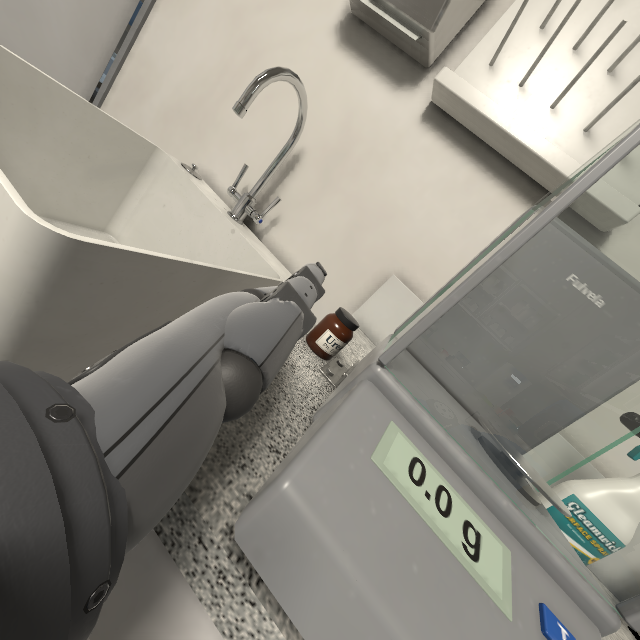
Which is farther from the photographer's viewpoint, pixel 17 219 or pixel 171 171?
pixel 171 171

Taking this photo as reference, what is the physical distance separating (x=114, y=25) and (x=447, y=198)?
127.4 cm

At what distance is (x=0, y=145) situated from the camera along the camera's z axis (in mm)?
544

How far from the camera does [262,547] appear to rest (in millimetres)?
112

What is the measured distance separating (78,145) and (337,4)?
2.528ft

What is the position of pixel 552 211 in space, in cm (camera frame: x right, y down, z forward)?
(13.5, -6.3, 15.4)

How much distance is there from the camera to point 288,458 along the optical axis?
0.143 meters

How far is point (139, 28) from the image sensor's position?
932 millimetres

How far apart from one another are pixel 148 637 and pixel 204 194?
0.829 meters

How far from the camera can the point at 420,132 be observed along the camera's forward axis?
67.5 cm

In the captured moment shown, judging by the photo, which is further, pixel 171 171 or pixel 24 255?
pixel 171 171

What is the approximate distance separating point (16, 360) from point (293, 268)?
0.596 metres

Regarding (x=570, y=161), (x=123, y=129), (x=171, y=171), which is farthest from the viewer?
(x=171, y=171)

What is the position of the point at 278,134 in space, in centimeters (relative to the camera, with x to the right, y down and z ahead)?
(-12.4, -55.6, 79.5)

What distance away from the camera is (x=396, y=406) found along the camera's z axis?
18.7 cm

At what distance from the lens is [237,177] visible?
2.544 ft

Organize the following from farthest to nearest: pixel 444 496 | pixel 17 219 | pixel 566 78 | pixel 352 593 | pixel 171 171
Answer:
1. pixel 171 171
2. pixel 566 78
3. pixel 17 219
4. pixel 444 496
5. pixel 352 593

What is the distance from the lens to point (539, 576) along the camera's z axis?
6.24 inches

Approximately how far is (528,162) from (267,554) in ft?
2.610

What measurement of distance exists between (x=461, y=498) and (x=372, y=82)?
36.18 inches

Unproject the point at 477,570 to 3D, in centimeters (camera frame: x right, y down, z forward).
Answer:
(8.2, 13.1, 13.8)

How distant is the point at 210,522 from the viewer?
118 millimetres

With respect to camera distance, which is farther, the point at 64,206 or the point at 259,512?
the point at 64,206
